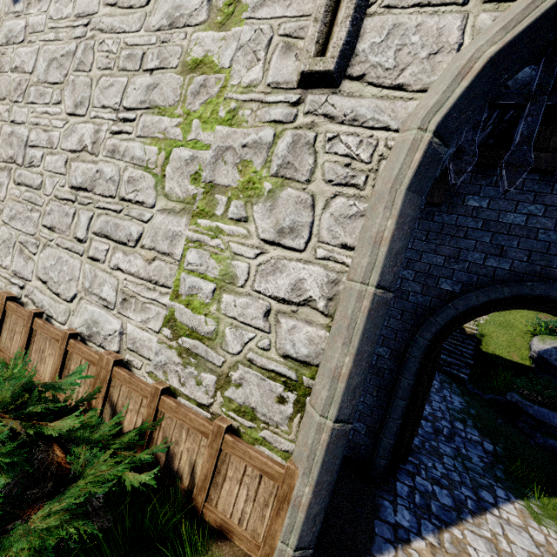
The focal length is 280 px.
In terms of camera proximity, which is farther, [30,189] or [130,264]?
[30,189]

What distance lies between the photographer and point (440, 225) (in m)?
4.87

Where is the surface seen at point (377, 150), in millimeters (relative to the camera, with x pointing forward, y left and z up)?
(2902, -1029, 1338)

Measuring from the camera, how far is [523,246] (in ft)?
14.4

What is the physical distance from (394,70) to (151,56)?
12.3 feet

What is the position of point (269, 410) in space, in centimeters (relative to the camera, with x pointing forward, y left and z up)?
(317, 10, -150)

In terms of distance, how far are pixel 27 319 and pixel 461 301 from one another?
7.23m

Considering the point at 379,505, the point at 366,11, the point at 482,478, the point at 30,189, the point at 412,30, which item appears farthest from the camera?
the point at 482,478

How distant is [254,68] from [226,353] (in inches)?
143

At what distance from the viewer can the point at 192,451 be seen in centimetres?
336

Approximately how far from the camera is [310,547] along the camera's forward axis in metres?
2.79

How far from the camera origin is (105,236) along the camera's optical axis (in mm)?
4492

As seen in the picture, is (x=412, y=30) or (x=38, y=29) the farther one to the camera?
(x=38, y=29)

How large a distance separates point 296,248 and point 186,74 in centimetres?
317

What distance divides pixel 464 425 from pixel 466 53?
888 cm

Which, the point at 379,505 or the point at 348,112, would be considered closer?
the point at 348,112

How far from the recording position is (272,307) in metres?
3.24

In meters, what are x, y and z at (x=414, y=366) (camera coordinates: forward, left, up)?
(4.64, -2.27, -1.47)

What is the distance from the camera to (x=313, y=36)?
10.2 ft

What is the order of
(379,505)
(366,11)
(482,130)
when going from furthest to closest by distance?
(379,505) > (482,130) > (366,11)

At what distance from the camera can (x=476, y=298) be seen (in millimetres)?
4379

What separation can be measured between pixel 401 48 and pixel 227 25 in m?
2.44

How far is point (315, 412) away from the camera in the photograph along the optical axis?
2.79 metres
